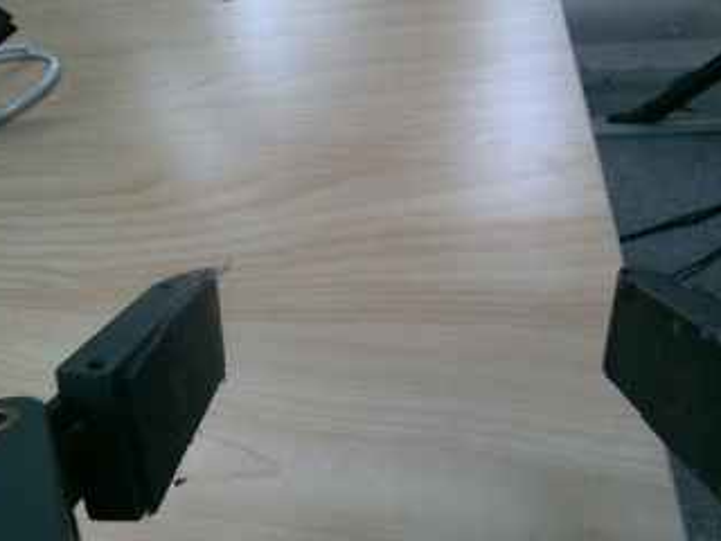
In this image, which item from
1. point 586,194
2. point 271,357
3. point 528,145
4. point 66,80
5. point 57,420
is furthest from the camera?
point 66,80

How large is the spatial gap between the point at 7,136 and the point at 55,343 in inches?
7.56

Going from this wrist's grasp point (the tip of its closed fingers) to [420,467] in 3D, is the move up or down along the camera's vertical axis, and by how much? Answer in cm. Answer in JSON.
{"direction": "down", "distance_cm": 4.8}

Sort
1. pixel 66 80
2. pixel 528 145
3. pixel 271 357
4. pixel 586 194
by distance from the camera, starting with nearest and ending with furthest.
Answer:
pixel 271 357, pixel 586 194, pixel 528 145, pixel 66 80

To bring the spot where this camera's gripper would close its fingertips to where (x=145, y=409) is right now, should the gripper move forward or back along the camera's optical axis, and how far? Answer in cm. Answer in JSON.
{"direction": "back", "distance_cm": 4.3}

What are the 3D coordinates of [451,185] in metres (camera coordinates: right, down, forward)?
(0.039, -0.036, 0.206)

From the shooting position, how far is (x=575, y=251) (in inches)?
6.80

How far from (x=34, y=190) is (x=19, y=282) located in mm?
70

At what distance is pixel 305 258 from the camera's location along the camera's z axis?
192 mm

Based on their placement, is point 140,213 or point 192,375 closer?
point 192,375

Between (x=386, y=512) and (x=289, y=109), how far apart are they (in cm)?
21.2

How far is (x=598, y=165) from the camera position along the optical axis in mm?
200

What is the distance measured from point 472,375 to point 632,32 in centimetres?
183.8

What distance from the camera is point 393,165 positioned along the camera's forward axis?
0.725 ft

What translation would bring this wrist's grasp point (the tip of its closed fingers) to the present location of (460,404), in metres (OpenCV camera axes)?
(0.017, 0.033, 0.032)

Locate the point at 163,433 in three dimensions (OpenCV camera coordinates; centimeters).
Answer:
(-2.9, 2.4, 7.4)

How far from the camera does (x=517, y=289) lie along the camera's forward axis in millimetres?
167

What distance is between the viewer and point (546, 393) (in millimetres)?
141

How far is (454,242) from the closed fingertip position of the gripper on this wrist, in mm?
79

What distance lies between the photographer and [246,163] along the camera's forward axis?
242 millimetres

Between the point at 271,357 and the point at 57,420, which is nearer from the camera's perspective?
the point at 57,420

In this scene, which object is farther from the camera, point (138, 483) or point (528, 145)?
point (528, 145)

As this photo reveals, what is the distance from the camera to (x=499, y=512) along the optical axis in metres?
0.12

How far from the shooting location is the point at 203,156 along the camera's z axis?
25.2 centimetres

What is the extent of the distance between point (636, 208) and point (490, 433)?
3.539ft

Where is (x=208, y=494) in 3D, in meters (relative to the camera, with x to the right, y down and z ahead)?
(-0.043, 0.064, 0.140)

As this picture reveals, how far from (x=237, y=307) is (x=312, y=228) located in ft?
0.15
